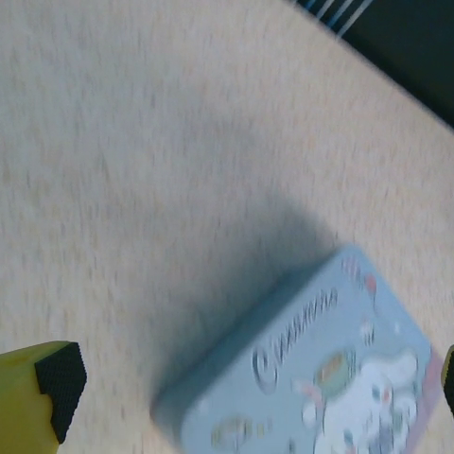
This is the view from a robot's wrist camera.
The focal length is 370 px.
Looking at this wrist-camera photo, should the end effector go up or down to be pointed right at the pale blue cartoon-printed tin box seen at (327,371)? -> Down.
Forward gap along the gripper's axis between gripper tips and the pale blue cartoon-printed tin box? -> Approx. 9.4 cm.
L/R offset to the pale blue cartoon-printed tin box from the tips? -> Something like 4.1 cm to the right.
